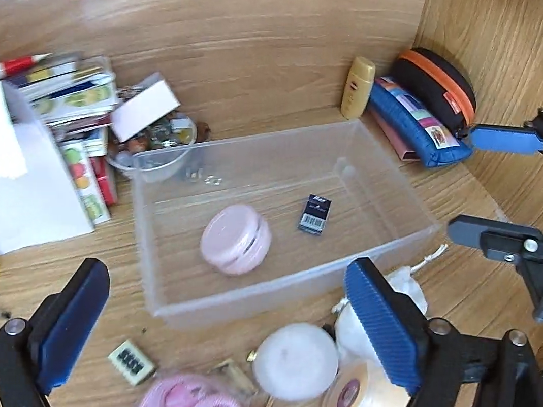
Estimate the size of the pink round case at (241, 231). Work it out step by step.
Physical span: about 6.0 cm
Edge pixels: (217, 269), (256, 211)
Apparent span = sqrt((256 - 217)^2 + (269 - 211)^2) = 70 px
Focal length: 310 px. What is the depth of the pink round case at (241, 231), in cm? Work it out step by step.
Depth = focal length * physical span / apparent span = 310 * 6.0 / 70 = 26.6 cm
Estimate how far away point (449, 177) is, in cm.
38.9
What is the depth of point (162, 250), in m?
0.30
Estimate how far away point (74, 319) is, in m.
0.08
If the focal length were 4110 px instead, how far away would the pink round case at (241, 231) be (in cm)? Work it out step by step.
Depth = focal length * physical span / apparent span = 4110 * 6.0 / 70 = 352.3 cm
